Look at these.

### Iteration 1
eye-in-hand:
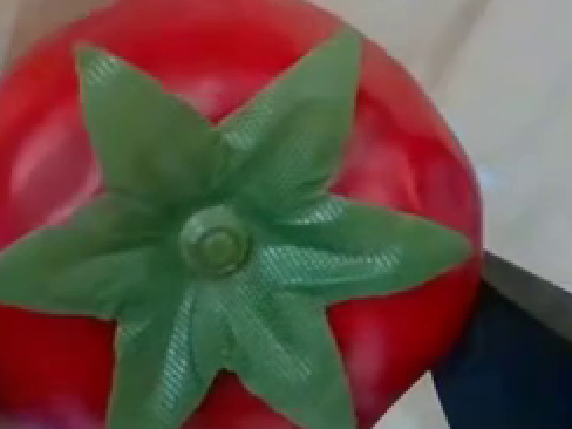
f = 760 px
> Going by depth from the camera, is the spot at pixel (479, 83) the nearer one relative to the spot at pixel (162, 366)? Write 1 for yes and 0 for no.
0
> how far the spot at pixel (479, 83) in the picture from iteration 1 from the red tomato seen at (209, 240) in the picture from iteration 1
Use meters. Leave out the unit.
0.108
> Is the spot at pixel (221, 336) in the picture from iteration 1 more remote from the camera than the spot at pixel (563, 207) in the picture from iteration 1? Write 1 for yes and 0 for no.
0

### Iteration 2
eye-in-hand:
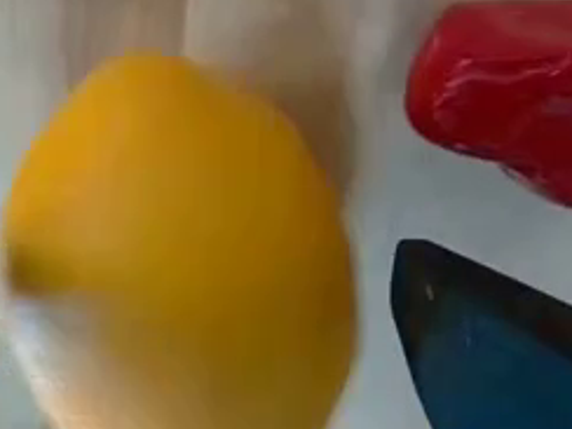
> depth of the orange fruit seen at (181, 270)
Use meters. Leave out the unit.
0.094
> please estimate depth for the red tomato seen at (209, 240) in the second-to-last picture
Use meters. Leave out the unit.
0.076
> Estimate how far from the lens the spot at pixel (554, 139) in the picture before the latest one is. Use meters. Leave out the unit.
0.182
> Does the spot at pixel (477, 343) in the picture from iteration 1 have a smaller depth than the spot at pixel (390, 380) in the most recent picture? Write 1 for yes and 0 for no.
1
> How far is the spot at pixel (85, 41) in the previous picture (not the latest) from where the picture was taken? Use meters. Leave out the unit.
0.079
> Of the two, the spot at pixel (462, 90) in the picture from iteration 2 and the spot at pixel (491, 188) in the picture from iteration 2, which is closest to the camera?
spot at pixel (462, 90) in the picture from iteration 2
